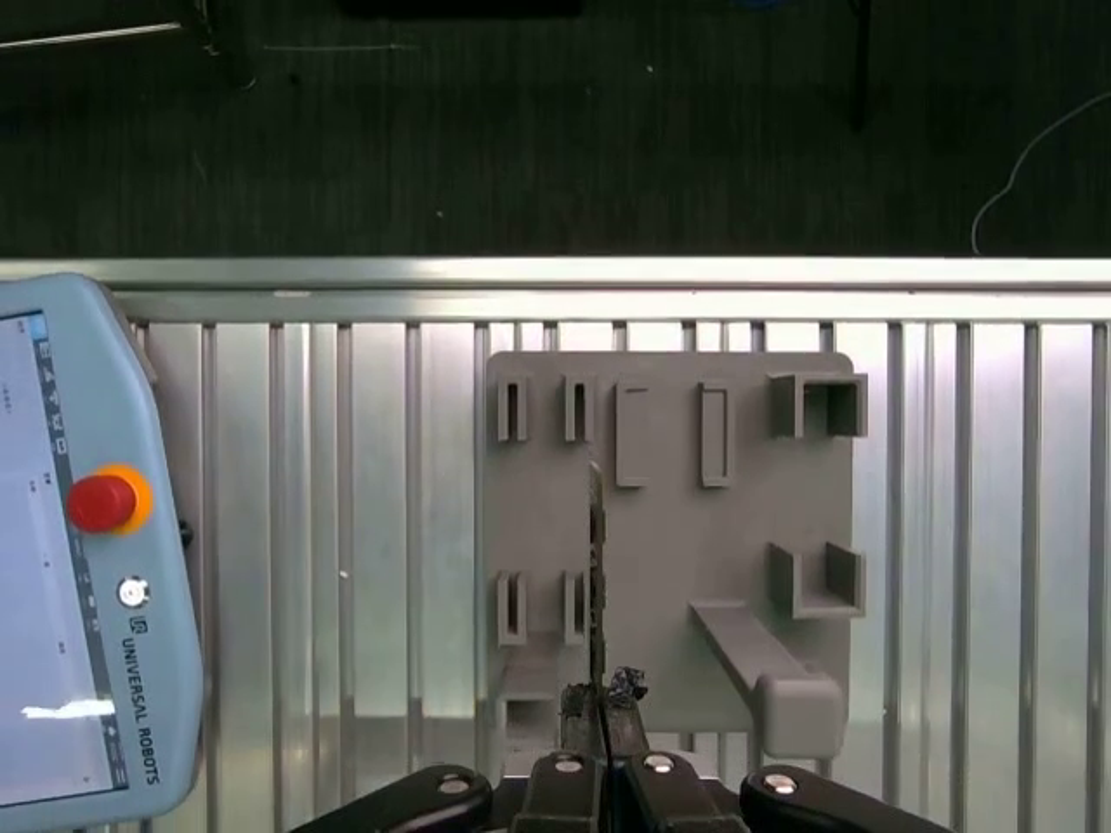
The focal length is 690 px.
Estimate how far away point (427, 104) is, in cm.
117.7
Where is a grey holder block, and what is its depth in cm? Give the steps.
Pixel: (811, 585)
Opposite edges: (768, 581), (865, 581)
Apparent size = 865 - 768 = 97 px
True size ~ 5.0 cm
Distance = focal length * true size / apparent size = 690 * 5.0 / 97 = 35.6 cm
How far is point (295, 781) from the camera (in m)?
0.40
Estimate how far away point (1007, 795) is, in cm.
39.5
